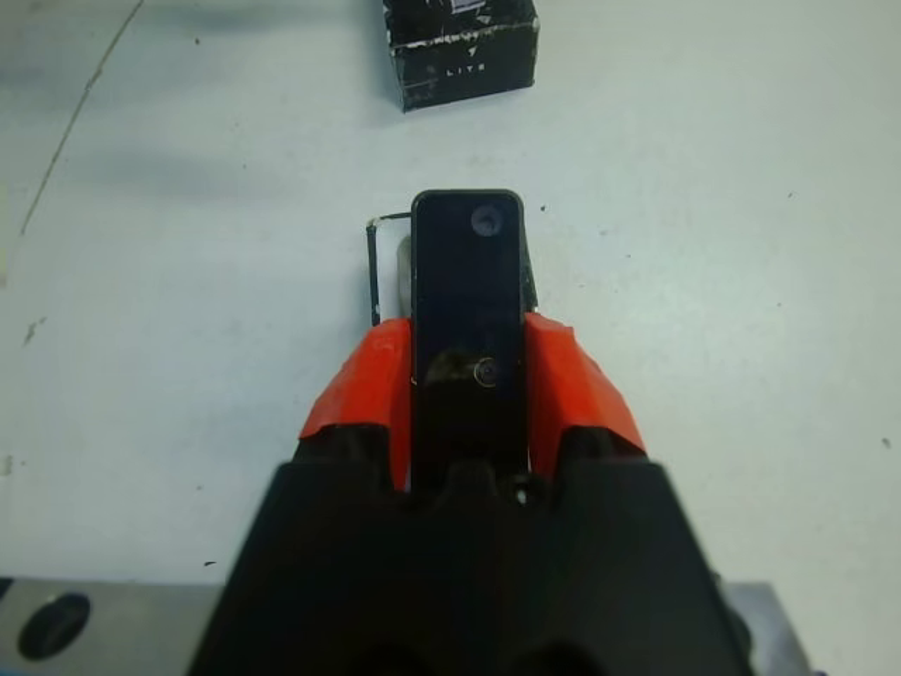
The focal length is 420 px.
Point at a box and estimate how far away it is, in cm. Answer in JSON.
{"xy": [458, 49], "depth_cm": 15.4}
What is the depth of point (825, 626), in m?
0.115
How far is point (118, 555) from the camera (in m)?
0.136
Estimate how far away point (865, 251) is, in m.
0.142
